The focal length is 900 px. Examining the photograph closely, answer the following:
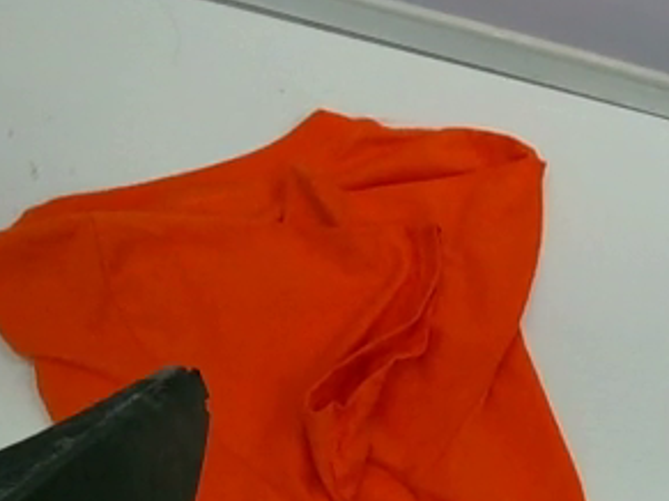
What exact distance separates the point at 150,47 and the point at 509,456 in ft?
1.03

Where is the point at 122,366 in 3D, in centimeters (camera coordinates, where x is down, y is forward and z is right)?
(5.8, 46.4, -10.3)

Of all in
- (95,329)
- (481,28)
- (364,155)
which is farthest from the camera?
(481,28)

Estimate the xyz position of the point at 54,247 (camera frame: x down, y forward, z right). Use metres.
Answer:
(-0.001, 0.480, -0.139)

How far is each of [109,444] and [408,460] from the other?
1.180 ft

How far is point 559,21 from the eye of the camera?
0.57 metres

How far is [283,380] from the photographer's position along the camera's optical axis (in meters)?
0.47

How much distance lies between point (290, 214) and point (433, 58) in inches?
5.92

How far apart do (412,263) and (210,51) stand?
182 millimetres

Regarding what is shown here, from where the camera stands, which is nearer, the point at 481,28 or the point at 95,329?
the point at 95,329

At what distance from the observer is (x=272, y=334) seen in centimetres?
47.7

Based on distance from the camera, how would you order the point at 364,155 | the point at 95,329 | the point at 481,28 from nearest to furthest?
the point at 95,329 < the point at 364,155 < the point at 481,28

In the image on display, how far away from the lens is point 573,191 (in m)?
0.54

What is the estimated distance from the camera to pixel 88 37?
55.4cm

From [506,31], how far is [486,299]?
19.8cm

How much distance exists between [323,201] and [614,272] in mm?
178

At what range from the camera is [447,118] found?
554 millimetres

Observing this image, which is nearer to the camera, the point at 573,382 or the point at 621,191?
the point at 573,382

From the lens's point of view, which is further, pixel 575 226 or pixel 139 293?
pixel 575 226

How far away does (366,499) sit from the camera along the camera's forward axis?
44.8cm

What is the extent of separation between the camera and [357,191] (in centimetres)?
52.0

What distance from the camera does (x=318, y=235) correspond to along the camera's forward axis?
500 millimetres

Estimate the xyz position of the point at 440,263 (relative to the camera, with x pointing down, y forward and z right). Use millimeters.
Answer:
(7, 497, 59)
